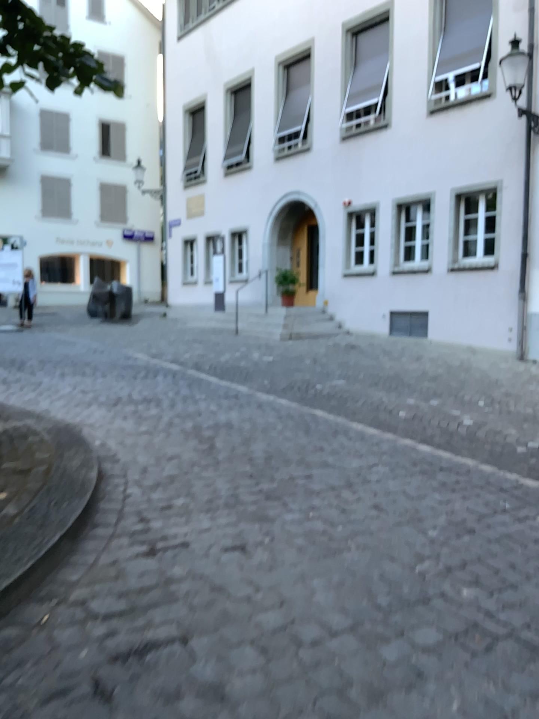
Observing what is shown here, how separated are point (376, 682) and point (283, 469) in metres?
2.40

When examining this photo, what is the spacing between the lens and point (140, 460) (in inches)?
168

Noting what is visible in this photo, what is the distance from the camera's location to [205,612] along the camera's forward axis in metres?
2.34

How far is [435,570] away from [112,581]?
4.99 feet

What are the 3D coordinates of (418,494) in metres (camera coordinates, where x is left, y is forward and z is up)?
(-1.02, 4.11, -0.97)

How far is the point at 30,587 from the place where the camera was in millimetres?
2377

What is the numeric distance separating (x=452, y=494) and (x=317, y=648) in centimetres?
230

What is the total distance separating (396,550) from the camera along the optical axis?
311 cm

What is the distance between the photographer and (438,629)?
2.40m

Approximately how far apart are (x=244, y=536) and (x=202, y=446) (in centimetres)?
171

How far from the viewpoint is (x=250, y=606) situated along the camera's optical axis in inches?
95.1

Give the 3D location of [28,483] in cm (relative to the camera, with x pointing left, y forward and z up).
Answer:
(135, 340, -74)

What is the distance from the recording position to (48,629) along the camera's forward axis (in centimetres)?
213

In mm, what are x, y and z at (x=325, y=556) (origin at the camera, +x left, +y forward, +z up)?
(-282, 2971, -1008)

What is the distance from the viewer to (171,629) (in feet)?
7.19

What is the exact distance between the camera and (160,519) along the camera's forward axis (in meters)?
3.25
